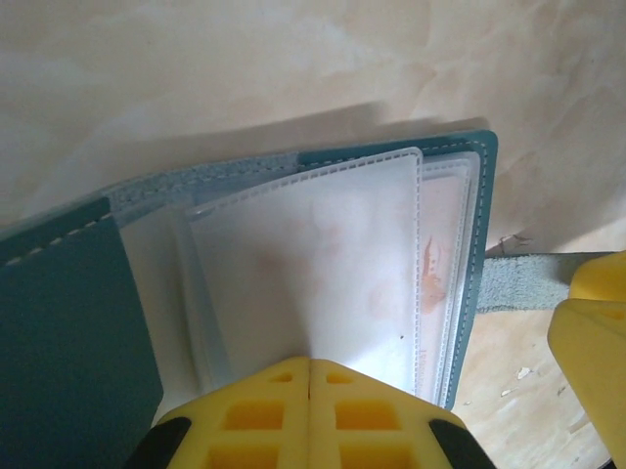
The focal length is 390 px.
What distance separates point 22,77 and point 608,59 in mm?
151

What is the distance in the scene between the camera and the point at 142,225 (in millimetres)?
68

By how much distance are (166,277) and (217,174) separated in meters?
0.022

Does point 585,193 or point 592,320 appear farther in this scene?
point 585,193

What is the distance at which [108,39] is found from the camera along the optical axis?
63 mm

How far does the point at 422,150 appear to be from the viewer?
0.307 ft

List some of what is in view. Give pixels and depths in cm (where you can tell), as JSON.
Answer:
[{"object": "pale card", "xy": [437, 258], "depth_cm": 10.3}, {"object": "card holder", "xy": [59, 323], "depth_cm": 5.2}, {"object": "clear plastic sleeve", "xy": [323, 254]}]

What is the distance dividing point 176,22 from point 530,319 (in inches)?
6.22

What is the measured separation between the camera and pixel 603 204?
145 millimetres

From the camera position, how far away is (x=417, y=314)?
0.107 metres

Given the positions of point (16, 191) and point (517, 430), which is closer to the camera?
point (16, 191)

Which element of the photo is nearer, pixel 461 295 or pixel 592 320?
pixel 592 320

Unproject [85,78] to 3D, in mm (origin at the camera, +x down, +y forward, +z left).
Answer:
(-27, 64, 37)

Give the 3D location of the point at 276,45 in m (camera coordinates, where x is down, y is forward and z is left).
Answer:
(-0.038, 0.075, 0.006)

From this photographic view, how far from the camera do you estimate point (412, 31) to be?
8.6cm

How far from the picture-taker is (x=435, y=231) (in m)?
0.100

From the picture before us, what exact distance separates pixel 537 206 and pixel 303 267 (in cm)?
9.1

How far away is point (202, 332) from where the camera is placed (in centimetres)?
8.1
